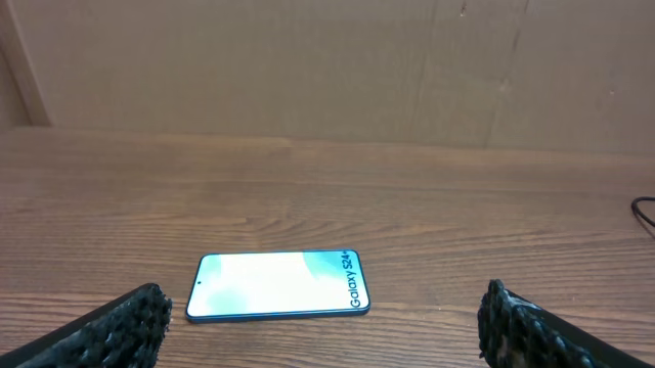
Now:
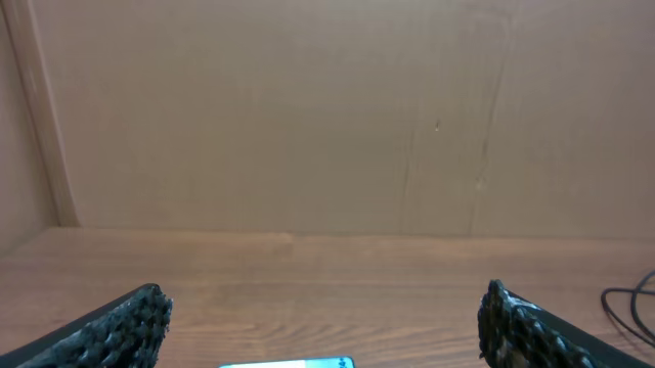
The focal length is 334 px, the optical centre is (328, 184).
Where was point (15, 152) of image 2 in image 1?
out of view
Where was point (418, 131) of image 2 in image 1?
[439, 16]
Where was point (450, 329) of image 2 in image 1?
[466, 229]
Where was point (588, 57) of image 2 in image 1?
out of view
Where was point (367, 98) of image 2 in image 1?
out of view
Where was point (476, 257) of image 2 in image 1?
[493, 165]
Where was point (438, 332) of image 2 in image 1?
[453, 231]
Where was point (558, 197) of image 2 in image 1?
[590, 105]
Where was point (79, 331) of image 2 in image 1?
on the gripper
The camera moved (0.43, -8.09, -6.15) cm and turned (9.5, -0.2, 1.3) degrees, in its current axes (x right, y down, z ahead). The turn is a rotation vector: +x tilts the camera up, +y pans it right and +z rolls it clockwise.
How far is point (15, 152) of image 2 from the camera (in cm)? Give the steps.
In image 1: out of view, so can't triangulate
Estimated depth ~ 60.4 cm
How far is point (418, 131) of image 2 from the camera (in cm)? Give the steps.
In image 1: (439, 16)
Lens distortion: small
With the camera's turn undone = (439, 16) rotated by (-9.5, 0.2, -1.3) degrees = (430, 78)
Shift in y = 78 - 131 = -53 px
Pixels from centre = 78 - 184 = -106 px
Depth = (focal length * move down - pixels from centre * move ahead) / shift = (334 * (-8.09) - (-106) * (-6.15)) / (-53) = (-2702.06 - 651.9) / (-53) = -3353.96 / (-53) = 63.3 cm
